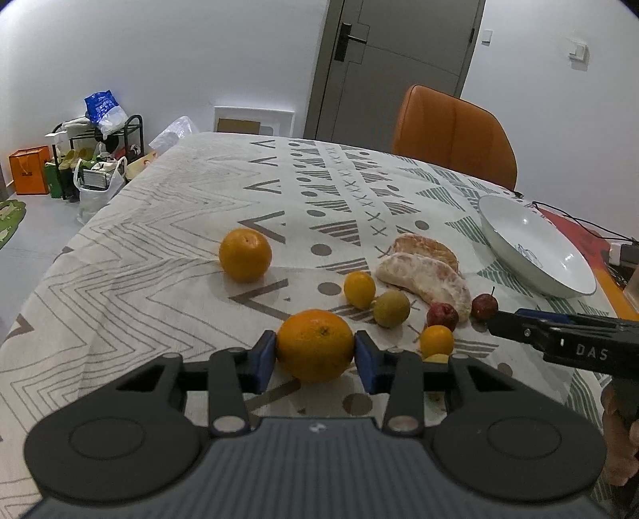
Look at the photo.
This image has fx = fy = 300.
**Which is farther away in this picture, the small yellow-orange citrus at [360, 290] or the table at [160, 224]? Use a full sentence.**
Comparing how far the small yellow-orange citrus at [360, 290] and the table at [160, 224] are from the camera, the farther is the table.

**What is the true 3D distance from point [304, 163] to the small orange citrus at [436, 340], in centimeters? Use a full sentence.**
In the real scene, point [304, 163] and the small orange citrus at [436, 340] are separated by 32.4 cm, point to point.

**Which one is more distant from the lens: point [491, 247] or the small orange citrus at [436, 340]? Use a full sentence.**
Comparing point [491, 247] with the small orange citrus at [436, 340], the object at greater depth is point [491, 247].

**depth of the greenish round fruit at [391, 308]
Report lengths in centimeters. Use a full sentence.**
Along the camera's viewing axis, the greenish round fruit at [391, 308] is 20.1 cm out.

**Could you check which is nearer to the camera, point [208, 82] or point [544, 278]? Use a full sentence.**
Between point [208, 82] and point [544, 278], the one more in the foreground is point [544, 278].

